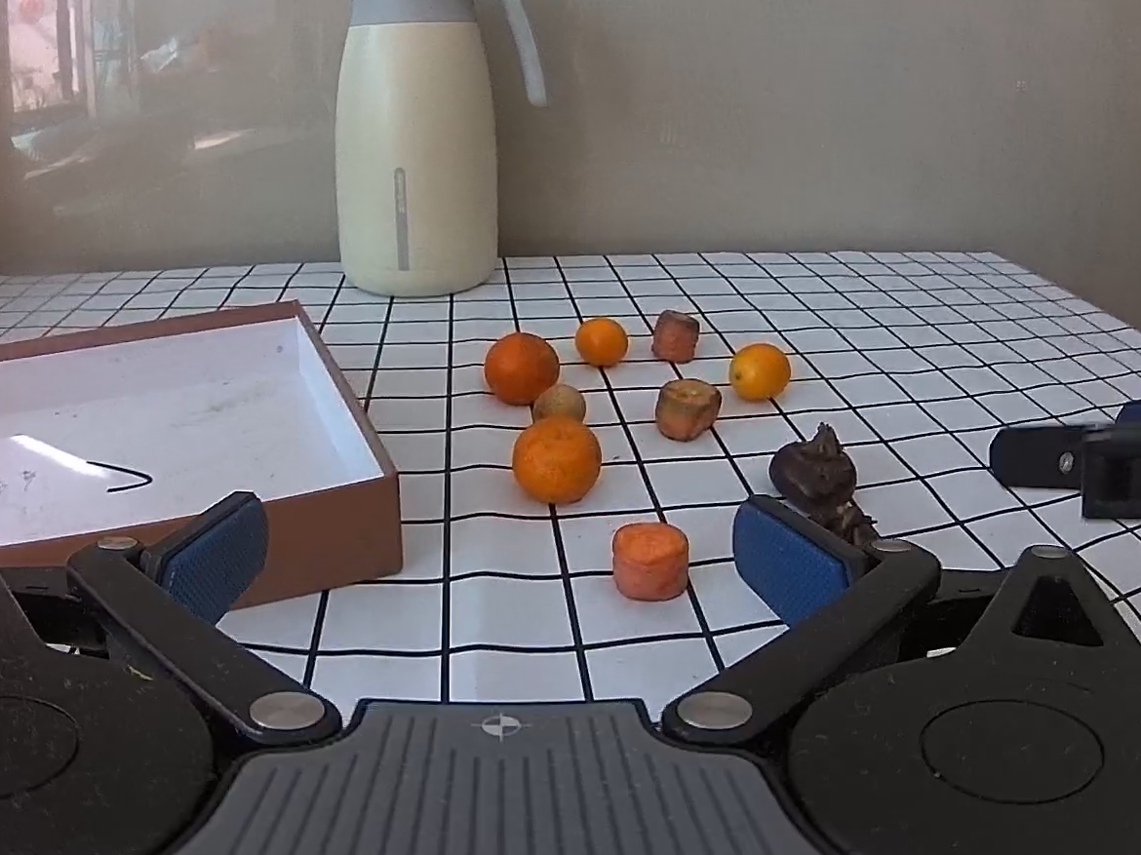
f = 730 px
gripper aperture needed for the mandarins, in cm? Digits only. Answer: 3.9
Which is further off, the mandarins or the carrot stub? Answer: mandarins
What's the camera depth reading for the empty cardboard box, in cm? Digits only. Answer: 25.7
